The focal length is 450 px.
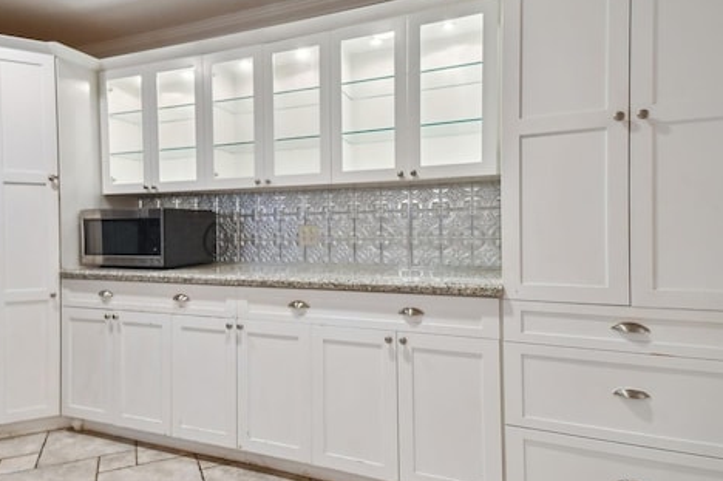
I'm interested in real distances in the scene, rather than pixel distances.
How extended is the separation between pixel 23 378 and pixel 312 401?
1734 mm

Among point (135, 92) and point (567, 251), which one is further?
point (135, 92)

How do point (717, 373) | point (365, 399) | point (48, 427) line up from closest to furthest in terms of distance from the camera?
point (717, 373) < point (365, 399) < point (48, 427)

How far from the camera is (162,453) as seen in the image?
2.29m

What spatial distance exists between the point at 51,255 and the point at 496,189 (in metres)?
2.49

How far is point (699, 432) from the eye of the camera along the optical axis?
154 cm

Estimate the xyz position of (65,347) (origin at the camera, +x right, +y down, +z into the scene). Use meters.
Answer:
(-1.70, 0.61, 2.51)

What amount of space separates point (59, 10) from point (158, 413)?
2.43 metres

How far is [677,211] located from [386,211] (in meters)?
1.33

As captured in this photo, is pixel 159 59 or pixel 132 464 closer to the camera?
pixel 132 464

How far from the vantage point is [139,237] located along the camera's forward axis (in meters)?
2.40

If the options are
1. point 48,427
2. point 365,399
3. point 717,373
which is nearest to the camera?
point 717,373

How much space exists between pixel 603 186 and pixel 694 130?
305 millimetres

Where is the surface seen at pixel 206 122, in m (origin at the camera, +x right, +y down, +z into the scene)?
(-0.91, -0.68, 2.56)

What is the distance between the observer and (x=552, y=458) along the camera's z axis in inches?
66.5

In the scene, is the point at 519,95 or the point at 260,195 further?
the point at 260,195

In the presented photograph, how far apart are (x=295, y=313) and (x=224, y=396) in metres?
0.58

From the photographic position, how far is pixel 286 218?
2.74 meters

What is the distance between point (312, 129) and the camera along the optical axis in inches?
92.9

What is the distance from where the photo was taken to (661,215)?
1.56 metres

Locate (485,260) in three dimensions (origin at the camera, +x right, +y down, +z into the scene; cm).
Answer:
(62, 10, 234)

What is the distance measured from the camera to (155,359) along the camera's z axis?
7.50 ft

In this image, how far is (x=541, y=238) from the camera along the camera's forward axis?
169 centimetres
